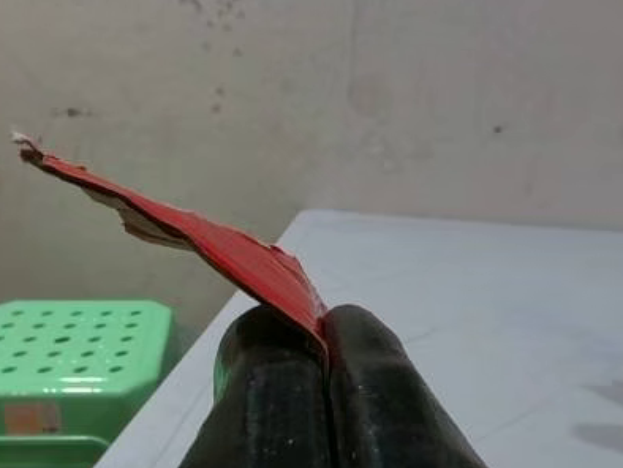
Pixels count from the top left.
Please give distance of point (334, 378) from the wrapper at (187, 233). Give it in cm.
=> 2.6 cm
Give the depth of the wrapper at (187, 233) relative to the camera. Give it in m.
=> 0.080 m
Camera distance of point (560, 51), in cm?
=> 87.4 cm
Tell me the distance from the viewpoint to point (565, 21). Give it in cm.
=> 87.4 cm
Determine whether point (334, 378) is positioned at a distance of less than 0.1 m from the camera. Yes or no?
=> Yes
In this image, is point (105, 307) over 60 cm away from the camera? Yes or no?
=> Yes
